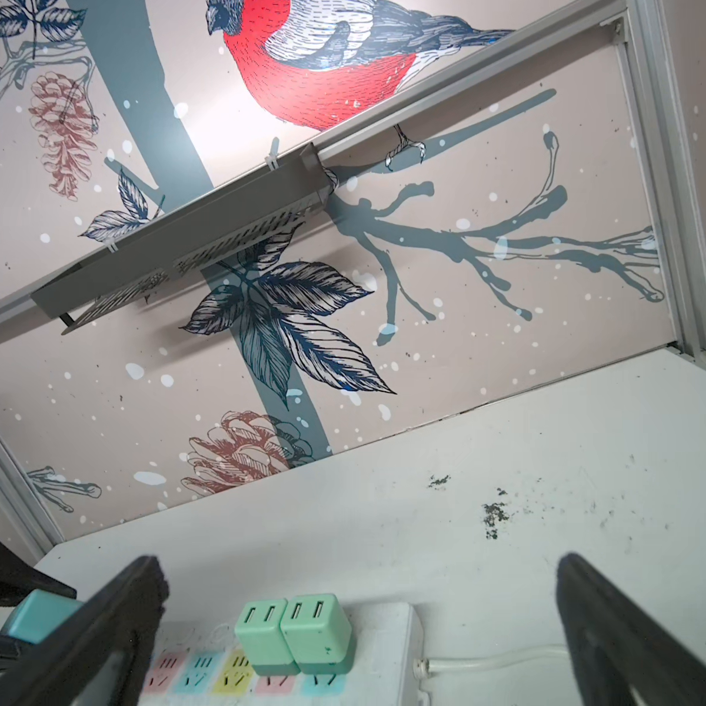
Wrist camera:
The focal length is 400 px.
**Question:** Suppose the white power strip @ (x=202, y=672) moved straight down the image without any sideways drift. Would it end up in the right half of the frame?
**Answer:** no

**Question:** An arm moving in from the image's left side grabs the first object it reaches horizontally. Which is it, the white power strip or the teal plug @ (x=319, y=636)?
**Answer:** the white power strip

